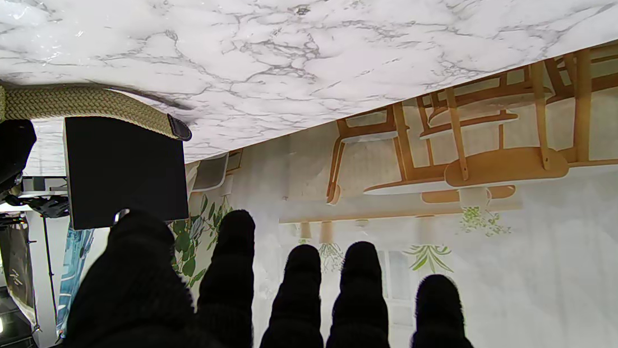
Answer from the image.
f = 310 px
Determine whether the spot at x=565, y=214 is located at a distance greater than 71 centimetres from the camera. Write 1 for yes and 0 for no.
0
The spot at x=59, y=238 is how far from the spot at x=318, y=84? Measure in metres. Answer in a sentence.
The direct distance between the spot at x=318, y=84 and the spot at x=59, y=238 works out to 3.404 metres.
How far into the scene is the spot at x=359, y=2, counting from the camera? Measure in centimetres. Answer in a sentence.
Measured from the camera, the spot at x=359, y=2 is 22.5 centimetres away.
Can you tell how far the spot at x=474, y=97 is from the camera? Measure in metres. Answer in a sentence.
Looking through the camera, the spot at x=474, y=97 is about 0.591 metres away.
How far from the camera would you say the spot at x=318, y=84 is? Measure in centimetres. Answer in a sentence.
Looking through the camera, the spot at x=318, y=84 is about 37.0 centimetres away.
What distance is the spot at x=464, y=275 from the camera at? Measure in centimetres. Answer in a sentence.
Measured from the camera, the spot at x=464, y=275 is 55.2 centimetres away.
